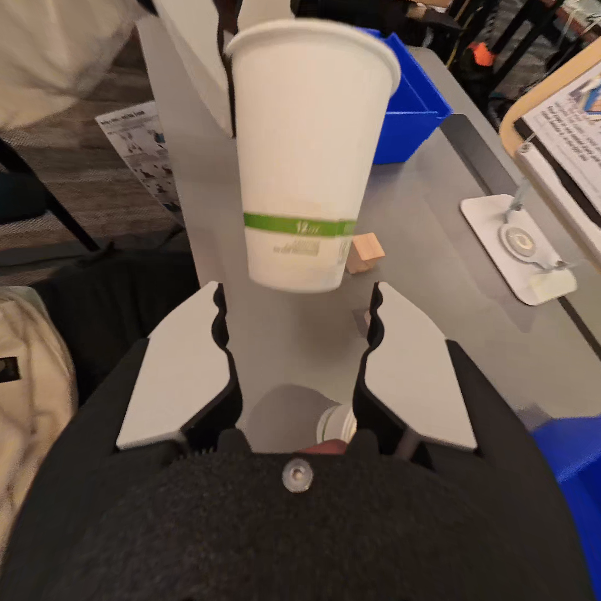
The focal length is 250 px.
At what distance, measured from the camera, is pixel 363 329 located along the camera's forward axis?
33.8 centimetres

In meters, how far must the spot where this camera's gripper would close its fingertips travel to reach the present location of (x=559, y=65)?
2.902

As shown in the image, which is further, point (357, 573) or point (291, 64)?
point (291, 64)

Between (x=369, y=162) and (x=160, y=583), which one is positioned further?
(x=369, y=162)

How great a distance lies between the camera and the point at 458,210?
479mm

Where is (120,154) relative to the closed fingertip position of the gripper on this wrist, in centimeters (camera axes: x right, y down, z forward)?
(-49.5, -39.3, 55.2)

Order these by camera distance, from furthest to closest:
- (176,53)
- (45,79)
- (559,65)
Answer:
(559,65)
(176,53)
(45,79)

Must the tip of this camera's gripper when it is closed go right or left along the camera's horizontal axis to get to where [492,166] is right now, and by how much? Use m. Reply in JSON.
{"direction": "right", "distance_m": 0.434}

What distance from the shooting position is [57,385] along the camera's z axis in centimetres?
31.6

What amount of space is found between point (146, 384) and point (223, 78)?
13.7 centimetres

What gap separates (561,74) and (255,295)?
504 millimetres

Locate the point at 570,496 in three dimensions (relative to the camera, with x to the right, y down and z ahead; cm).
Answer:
(33.6, 24.4, 31.4)

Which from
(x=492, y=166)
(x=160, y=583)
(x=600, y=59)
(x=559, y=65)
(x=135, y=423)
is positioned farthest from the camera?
(x=559, y=65)

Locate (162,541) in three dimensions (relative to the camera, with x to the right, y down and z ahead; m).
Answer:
(-0.022, 0.039, 0.041)

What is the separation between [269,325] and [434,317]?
24.3cm

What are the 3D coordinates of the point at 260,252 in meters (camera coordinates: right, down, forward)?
(-0.023, -0.027, 0.144)

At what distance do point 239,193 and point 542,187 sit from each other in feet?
1.385

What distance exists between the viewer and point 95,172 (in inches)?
44.84

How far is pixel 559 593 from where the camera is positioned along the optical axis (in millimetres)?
39

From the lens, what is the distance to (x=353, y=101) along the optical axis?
109mm

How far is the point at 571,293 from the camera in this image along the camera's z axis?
18.29 inches

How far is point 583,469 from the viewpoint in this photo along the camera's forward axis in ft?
1.080

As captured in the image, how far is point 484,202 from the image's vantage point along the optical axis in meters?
0.501

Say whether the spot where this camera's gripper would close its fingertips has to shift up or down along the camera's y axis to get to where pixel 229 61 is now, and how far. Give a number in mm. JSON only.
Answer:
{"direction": "up", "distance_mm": 104}

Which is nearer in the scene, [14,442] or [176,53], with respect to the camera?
[14,442]

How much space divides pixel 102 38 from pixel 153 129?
0.489 meters

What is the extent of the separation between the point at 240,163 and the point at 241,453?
0.437 ft
